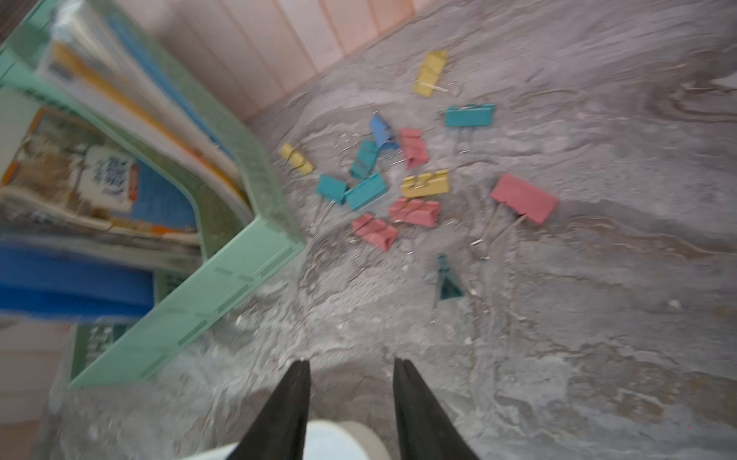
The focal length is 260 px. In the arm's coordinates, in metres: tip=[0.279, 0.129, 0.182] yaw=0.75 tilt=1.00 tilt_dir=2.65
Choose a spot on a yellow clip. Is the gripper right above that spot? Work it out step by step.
Yellow clip: at (426, 184)
Where the gripper would land: (439, 367)
Error right in the picture ≈ 0.012 m (measured in the arm's xy plane; from this camera angle, the point appears left of the landing spot)
Error up in the picture ≈ 0.174 m
Picture right, in the arm's axes = (cos(yaw), sin(yaw)) = (cos(0.75), sin(0.75)) = (0.732, 0.682)
Picture up, in the arm's axes = (-sin(yaw), cos(yaw)) = (-0.682, 0.732)
Move = error right × picture right + error up × picture up = 0.012 × (0.732, 0.682) + 0.174 × (-0.682, 0.732) = (-0.110, 0.136) m
Target = tip + move = (0.279, 0.129) + (-0.110, 0.136) = (0.169, 0.265) m
Distance to move = √((-0.110)² + 0.136²) = 0.175 m
Lined up (within 0.02 m)? 0.175 ≥ 0.02, so no
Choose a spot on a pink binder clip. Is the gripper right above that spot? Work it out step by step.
Pink binder clip: at (410, 141)
Where the gripper would land: (439, 367)
Error right in the picture ≈ -0.001 m
Error up in the picture ≈ 0.237 m
Picture right, in the arm's axes = (cos(yaw), sin(yaw)) = (cos(0.75), sin(0.75)) = (0.732, 0.682)
Picture up, in the arm's axes = (-sin(yaw), cos(yaw)) = (-0.682, 0.732)
Move = error right × picture right + error up × picture up = -0.001 × (0.732, 0.682) + 0.237 × (-0.682, 0.732) = (-0.162, 0.173) m
Target = tip + move = (0.279, 0.129) + (-0.162, 0.173) = (0.117, 0.302) m
Distance to move = √((-0.162)² + 0.173²) = 0.237 m
Lined up (within 0.02 m)? 0.237 ≥ 0.02, so no
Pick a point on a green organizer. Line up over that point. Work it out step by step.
Green organizer: at (244, 254)
Where the gripper would land: (439, 367)
Error right in the picture ≈ -0.198 m
Error up in the picture ≈ 0.109 m
Picture right, in the arm's axes = (cos(yaw), sin(yaw)) = (cos(0.75), sin(0.75)) = (0.732, 0.682)
Picture up, in the arm's axes = (-sin(yaw), cos(yaw)) = (-0.682, 0.732)
Move = error right × picture right + error up × picture up = -0.198 × (0.732, 0.682) + 0.109 × (-0.682, 0.732) = (-0.219, -0.055) m
Target = tip + move = (0.279, 0.129) + (-0.219, -0.055) = (0.060, 0.074) m
Distance to move = √((-0.219)² + (-0.055)²) = 0.226 m
Lined up to begin with (within 0.02 m)? 0.226 ≥ 0.02, so no
